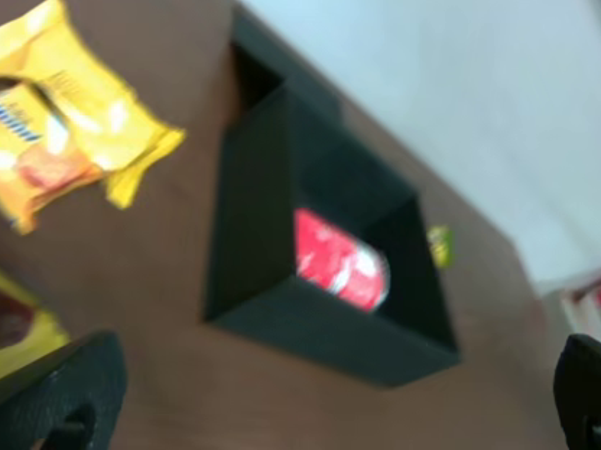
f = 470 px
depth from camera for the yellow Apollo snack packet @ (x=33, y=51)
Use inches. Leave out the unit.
10.3

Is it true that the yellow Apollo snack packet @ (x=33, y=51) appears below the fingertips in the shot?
no

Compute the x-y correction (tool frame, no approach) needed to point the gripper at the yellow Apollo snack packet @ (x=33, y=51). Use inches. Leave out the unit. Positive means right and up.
(-6.7, 1.1)

